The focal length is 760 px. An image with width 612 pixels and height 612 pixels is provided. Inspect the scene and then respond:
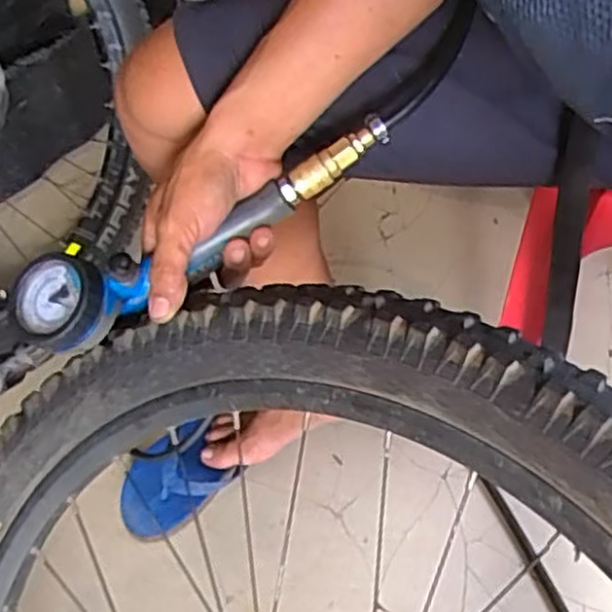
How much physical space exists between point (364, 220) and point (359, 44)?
0.658m

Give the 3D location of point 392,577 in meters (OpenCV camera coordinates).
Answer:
(0.094, 0.292, 0.834)

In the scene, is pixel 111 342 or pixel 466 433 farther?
pixel 111 342

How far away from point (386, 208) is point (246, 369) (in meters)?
0.731

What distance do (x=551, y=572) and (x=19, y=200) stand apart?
3.073 feet

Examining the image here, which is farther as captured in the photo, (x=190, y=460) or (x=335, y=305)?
(x=190, y=460)

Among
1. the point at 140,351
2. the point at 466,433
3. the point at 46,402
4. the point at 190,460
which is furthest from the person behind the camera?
the point at 190,460

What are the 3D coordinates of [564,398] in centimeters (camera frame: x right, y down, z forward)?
(12.6, 4.5, 36.7)

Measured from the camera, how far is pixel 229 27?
53.4 cm

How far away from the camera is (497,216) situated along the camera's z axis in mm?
1139

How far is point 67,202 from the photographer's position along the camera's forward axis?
47.71 inches

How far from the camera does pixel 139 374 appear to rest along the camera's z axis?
1.658 ft

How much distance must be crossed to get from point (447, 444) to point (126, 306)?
23.9cm

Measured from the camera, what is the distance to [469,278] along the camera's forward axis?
43.12 inches

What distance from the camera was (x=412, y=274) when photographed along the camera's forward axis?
1.106m

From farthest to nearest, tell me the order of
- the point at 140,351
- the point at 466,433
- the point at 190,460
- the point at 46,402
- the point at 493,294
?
the point at 493,294, the point at 190,460, the point at 46,402, the point at 140,351, the point at 466,433

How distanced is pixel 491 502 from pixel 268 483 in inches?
10.28

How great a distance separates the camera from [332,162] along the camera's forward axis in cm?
50.3

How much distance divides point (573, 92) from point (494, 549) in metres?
0.632

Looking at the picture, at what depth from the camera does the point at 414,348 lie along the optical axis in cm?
40.6

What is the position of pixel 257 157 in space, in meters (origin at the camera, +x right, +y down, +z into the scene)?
(-0.032, -0.100, 0.506)

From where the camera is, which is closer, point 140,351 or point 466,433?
point 466,433

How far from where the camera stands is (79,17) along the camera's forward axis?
47.87 inches
